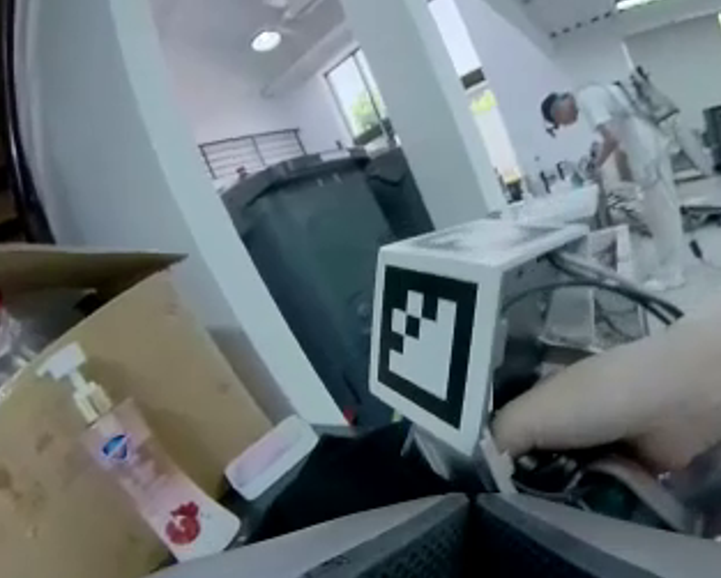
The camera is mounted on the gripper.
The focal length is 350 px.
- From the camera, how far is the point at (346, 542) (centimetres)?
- 7 cm.
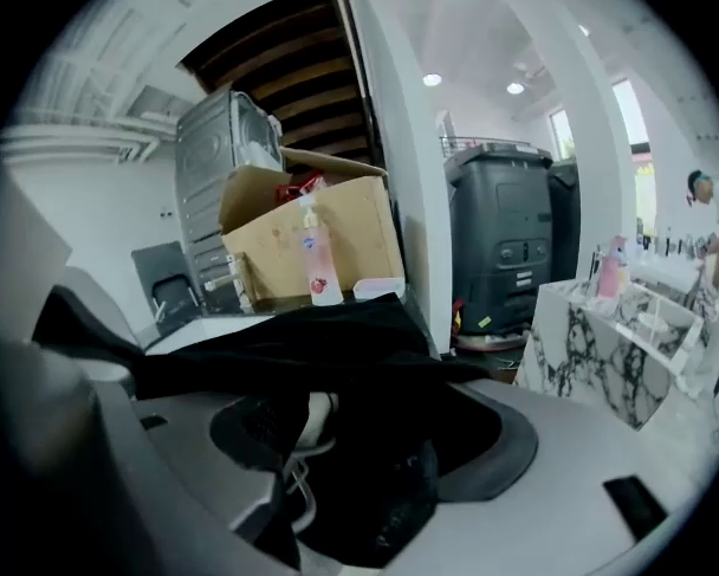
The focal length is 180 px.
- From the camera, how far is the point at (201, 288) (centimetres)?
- 90 cm.
